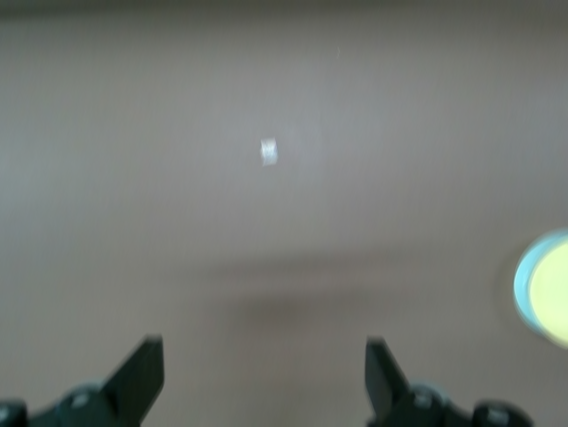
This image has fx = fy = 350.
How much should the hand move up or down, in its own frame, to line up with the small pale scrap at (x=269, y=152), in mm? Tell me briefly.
About 133 mm up.

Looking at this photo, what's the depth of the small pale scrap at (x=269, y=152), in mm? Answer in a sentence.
The camera is 571 mm from the small pale scrap at (x=269, y=152).

